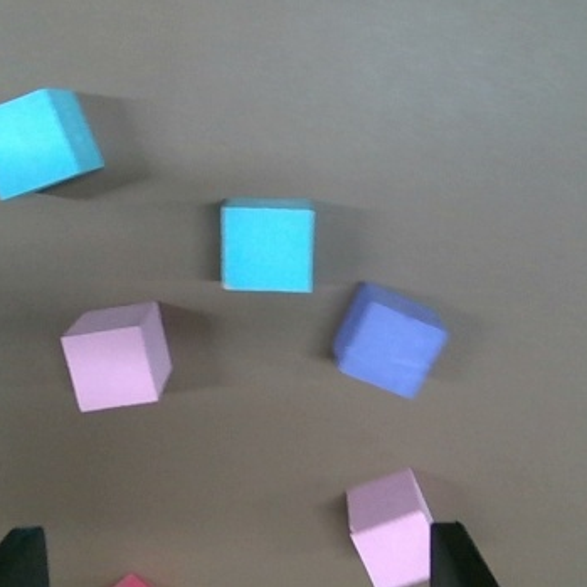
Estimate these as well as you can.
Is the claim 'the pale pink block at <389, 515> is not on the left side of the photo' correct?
yes
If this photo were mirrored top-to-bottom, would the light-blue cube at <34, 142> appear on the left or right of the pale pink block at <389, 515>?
left
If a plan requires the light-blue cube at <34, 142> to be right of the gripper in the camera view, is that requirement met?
no
